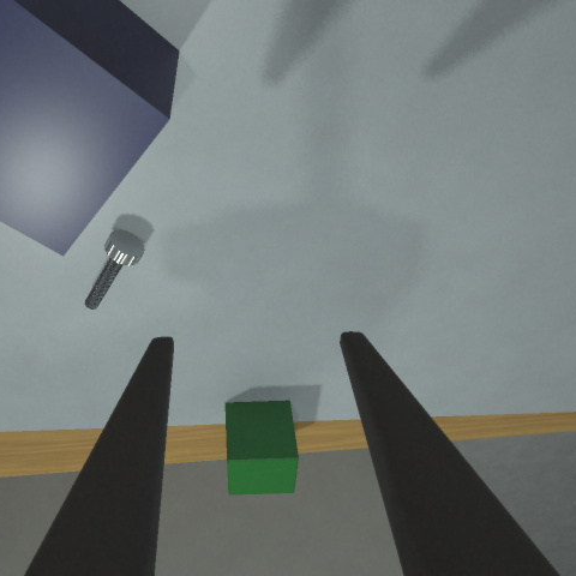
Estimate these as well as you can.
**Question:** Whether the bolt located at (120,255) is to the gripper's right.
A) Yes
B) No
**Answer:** B

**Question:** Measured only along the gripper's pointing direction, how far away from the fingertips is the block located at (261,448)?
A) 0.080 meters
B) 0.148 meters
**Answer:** A

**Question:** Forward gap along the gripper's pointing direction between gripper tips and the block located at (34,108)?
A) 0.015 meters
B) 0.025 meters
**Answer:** B

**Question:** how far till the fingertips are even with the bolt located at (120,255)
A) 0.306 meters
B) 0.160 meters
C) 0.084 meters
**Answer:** C

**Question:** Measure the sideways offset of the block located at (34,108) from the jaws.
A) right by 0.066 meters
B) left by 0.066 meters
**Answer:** B

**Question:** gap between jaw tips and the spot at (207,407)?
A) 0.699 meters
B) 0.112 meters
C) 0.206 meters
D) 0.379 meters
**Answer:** C

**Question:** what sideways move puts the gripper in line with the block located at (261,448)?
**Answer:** right by 0.016 meters

